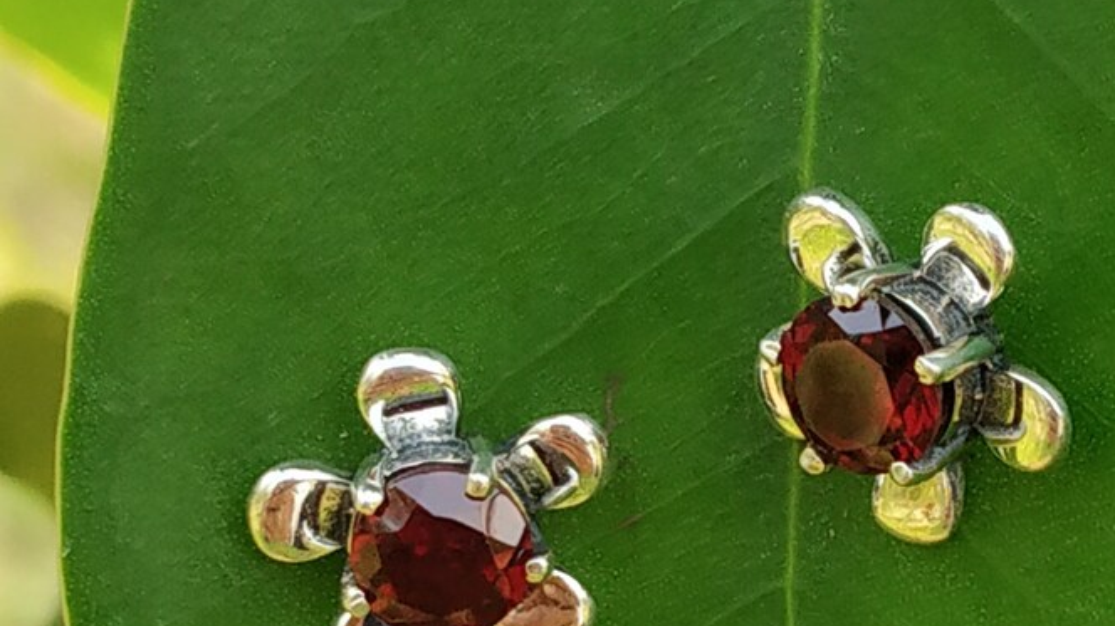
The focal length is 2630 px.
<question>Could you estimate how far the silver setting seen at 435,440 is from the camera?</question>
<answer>About 3.4 inches from the camera.</answer>
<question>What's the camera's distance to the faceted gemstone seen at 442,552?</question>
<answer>About 3.5 inches.</answer>
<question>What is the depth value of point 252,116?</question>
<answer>Maybe 3.2 inches.</answer>
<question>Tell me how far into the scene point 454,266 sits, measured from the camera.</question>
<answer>Maybe 3.3 inches.</answer>
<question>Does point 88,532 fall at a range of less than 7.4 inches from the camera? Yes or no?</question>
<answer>Yes</answer>
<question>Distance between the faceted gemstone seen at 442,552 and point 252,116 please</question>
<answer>I get 0.6 inches.</answer>
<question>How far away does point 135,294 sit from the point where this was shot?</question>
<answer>Roughly 3.2 inches from the viewpoint.</answer>
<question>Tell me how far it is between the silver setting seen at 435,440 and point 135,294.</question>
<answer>Around 0.4 inches, point to point.</answer>
